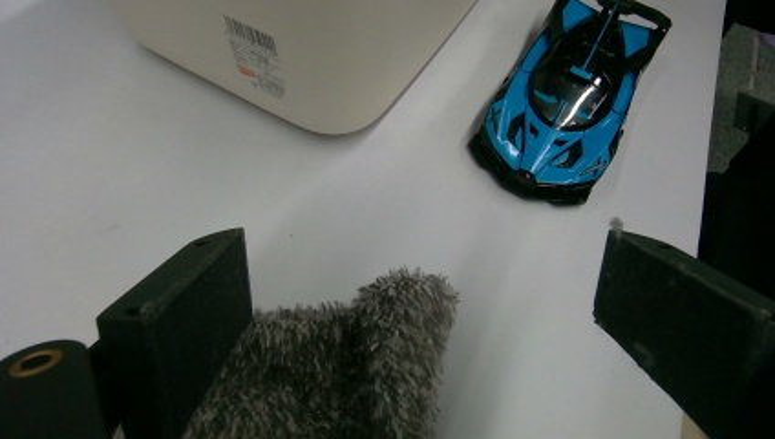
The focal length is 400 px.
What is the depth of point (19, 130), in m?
0.20
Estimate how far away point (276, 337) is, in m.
0.12
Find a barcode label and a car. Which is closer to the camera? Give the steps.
Barcode label: at (262, 41), depth ≈ 16.6 cm
Car: at (545, 141), depth ≈ 19.8 cm
Compare the depths: 16.6 < 19.8
Answer: barcode label
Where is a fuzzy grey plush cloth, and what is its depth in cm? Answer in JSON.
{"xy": [331, 370], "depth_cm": 12.3}
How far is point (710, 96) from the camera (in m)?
0.26
